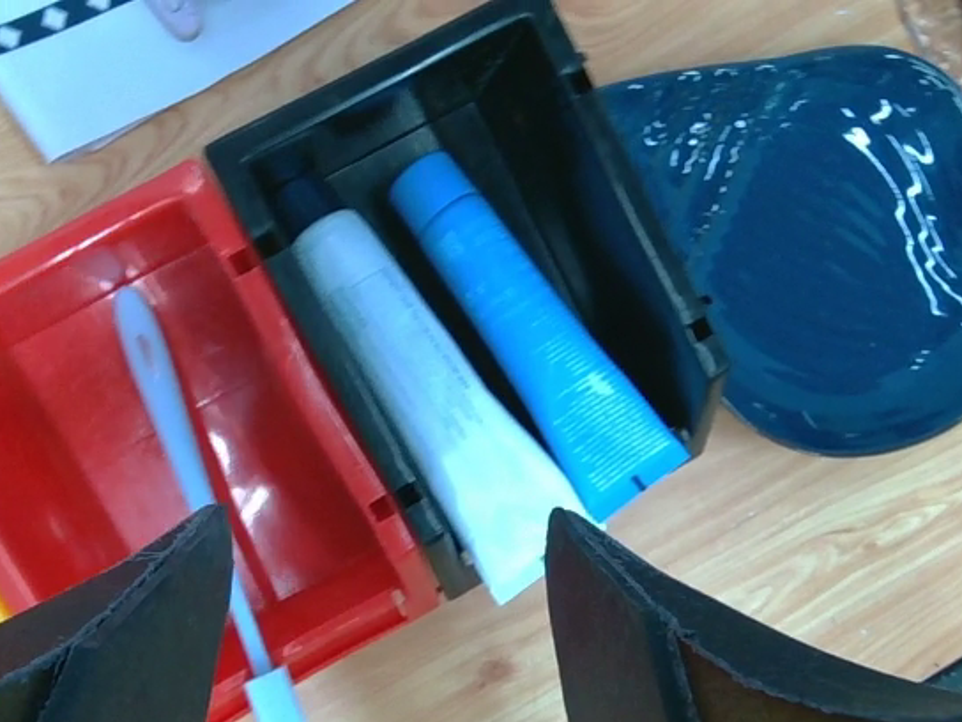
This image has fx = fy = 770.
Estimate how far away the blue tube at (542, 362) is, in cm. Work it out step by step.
Physical span: about 14.7 cm
Edges: (396, 179), (642, 487)
Apparent span = sqrt((642 - 396)^2 + (487 - 179)^2) = 394 px
Depth = focal length * physical span / apparent span = 770 * 14.7 / 394 = 28.7 cm
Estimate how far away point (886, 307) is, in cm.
32.4
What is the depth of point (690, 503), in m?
0.34
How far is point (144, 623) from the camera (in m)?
0.10
